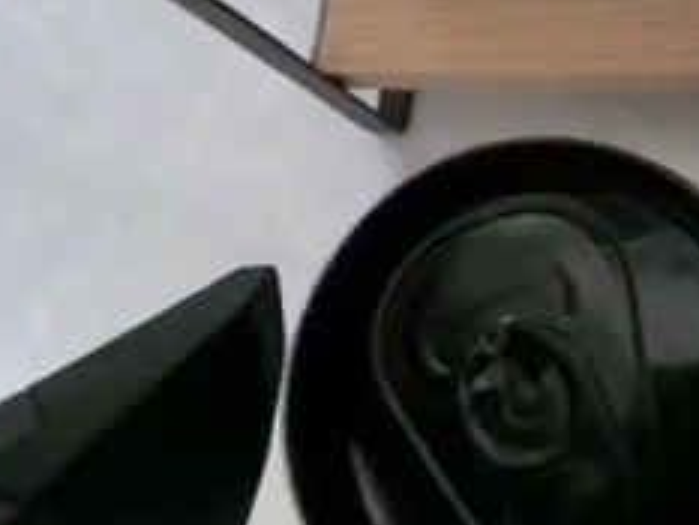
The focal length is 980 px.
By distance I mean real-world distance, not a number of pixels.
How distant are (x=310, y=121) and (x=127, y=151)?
6.9cm

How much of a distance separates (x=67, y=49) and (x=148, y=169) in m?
0.06

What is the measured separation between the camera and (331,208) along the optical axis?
0.29m

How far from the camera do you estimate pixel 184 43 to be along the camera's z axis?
1.083 ft

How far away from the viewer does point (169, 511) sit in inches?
3.08

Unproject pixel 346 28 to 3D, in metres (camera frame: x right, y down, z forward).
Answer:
(0.000, -0.061, 0.249)

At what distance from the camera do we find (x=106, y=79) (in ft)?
1.13

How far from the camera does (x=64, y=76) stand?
353 mm

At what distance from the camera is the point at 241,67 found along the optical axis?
1.038 feet

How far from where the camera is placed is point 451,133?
0.28 metres

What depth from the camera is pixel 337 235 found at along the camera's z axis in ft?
0.94

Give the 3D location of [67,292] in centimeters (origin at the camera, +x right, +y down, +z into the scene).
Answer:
(-8.9, 0.8, 33.2)

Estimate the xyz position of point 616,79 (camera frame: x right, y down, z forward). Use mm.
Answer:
(62, -42, 217)

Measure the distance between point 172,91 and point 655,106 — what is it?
0.530ft

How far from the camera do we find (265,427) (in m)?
0.10
